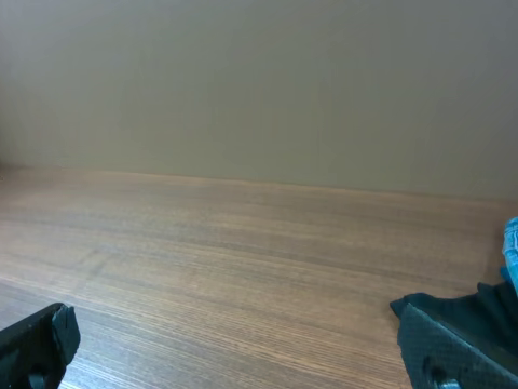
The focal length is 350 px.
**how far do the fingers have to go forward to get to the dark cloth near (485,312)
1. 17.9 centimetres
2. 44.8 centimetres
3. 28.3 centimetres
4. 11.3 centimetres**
1

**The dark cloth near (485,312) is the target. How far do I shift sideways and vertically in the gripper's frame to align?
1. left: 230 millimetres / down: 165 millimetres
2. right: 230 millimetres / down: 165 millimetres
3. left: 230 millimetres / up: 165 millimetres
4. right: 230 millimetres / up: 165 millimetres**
2

